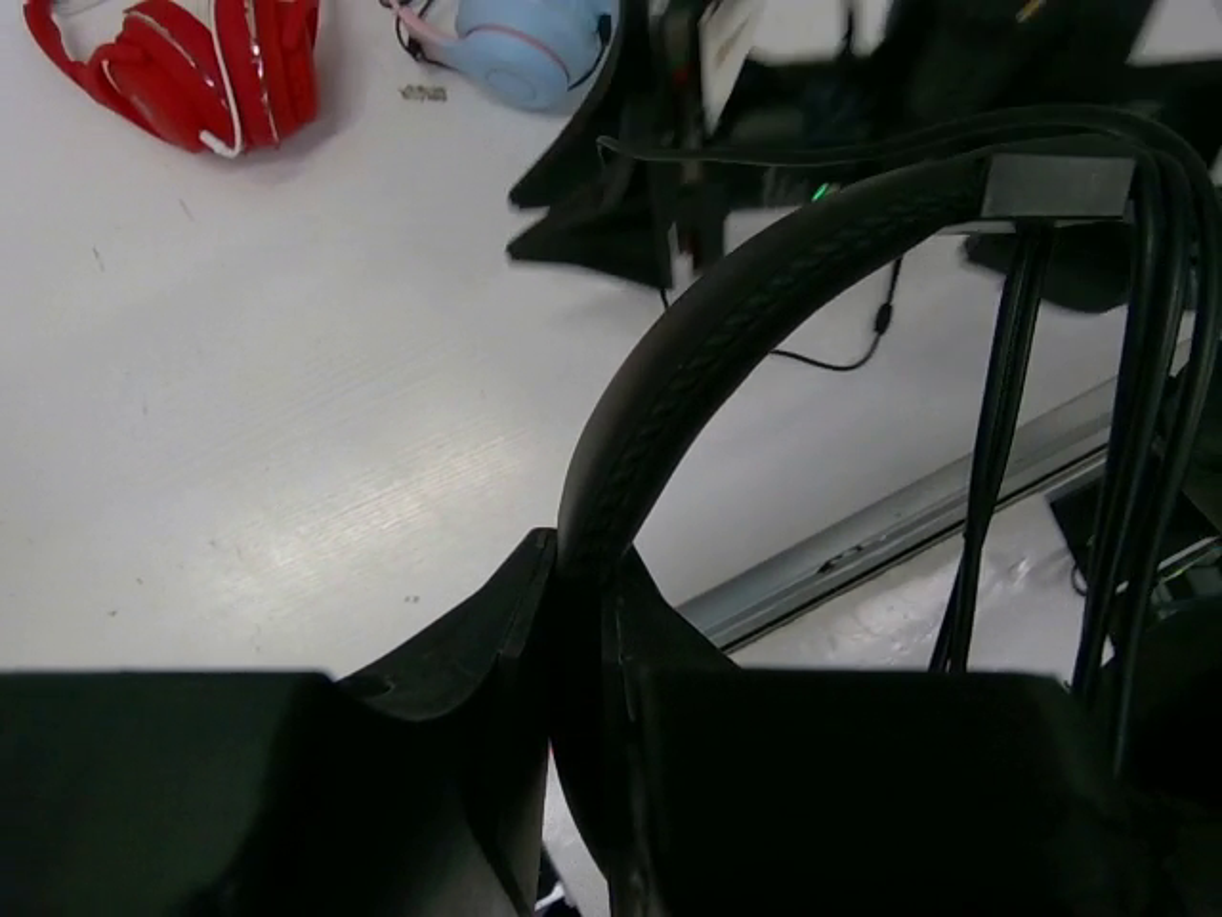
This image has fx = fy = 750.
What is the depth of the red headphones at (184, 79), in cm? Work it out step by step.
Actual size ≈ 14.4 cm
Edge pixels: (73, 79), (314, 79)
Size in pixels = 314 − 73 = 241 px
Distance = focal length × actual size / size in pixels = 750 × 14.4 / 241 = 44.8 cm
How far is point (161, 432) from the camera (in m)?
0.482
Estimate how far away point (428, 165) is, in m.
0.501
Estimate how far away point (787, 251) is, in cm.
10.8
